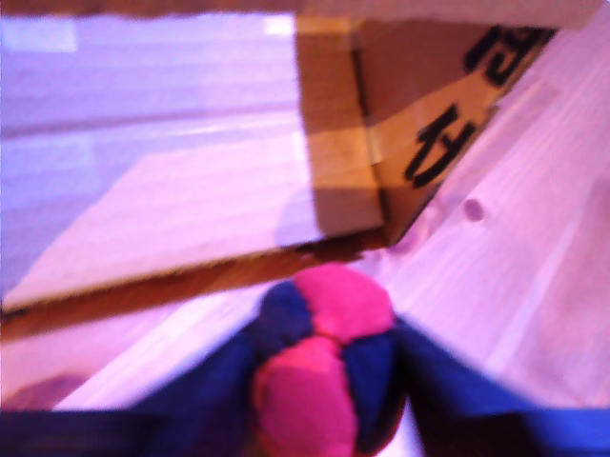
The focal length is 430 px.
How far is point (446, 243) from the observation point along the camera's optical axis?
0.633 ft

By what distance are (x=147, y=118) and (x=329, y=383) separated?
10.6 cm

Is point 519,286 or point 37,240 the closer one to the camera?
point 37,240

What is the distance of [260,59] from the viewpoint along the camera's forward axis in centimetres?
16.0

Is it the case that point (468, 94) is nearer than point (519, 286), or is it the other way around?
point (468, 94)

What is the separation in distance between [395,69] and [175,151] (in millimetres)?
83

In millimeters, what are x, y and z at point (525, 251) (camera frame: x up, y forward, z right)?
(-9, 202, 102)

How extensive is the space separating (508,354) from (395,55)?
12.2 cm

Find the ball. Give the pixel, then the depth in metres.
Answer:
[329, 372], 0.088 metres

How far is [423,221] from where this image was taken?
0.20 meters

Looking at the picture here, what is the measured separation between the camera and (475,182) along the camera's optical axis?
220 mm

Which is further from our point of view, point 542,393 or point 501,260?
point 501,260

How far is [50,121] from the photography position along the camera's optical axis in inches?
5.23

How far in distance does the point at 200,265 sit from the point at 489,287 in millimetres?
122

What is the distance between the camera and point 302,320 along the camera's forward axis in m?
0.10

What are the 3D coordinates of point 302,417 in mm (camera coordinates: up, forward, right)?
(-37, 86, -1)

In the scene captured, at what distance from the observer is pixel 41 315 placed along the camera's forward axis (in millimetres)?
136

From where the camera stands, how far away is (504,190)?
222 millimetres
